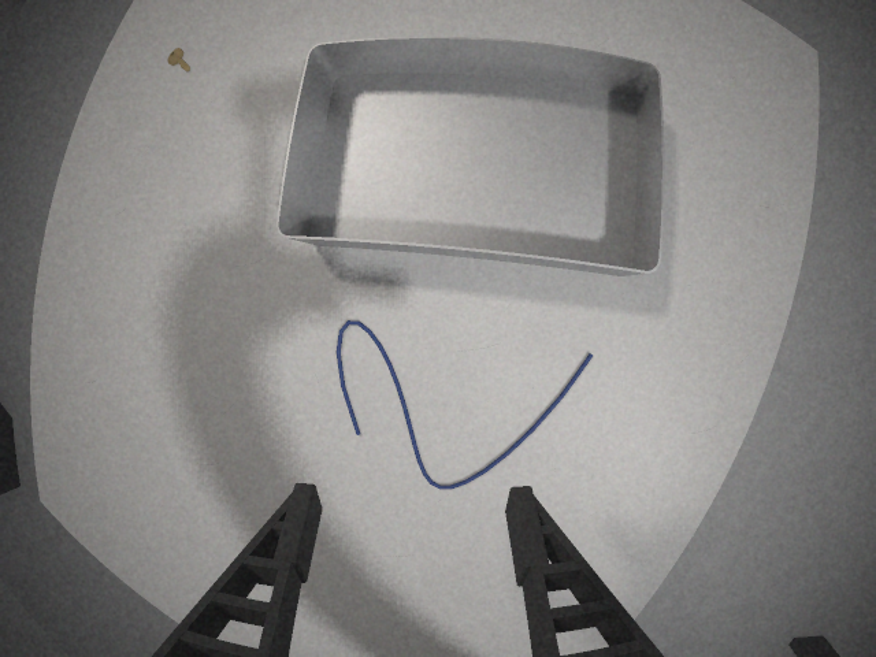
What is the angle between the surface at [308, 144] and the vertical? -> Around 0°.
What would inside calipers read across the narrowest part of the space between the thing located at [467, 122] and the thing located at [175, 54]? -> Around 16.6cm.
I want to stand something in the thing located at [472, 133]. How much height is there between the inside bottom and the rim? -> Around 4.7cm.
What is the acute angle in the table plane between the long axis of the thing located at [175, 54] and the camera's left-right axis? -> Around 55°.
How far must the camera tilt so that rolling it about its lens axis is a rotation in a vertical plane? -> Around 81°.
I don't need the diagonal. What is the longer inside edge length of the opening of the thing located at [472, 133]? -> Around 22.8cm.
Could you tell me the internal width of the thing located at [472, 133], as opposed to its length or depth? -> Around 13.5cm.
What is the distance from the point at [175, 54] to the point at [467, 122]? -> Around 31.1cm.
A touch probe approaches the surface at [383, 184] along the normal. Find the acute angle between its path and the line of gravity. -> Around 0°.
